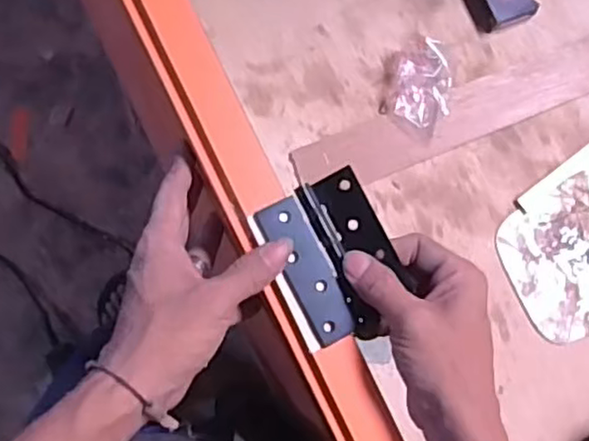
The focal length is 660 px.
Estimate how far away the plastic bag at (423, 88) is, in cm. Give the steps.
Edges: (431, 38), (417, 135)
Real span: about 9.0 cm
Span in the image = sqrt((431 - 417)^2 + (135 - 38)^2) = 98 px
Depth = focal length * real span / span in the image = 660 * 9.0 / 98 = 60.6 cm
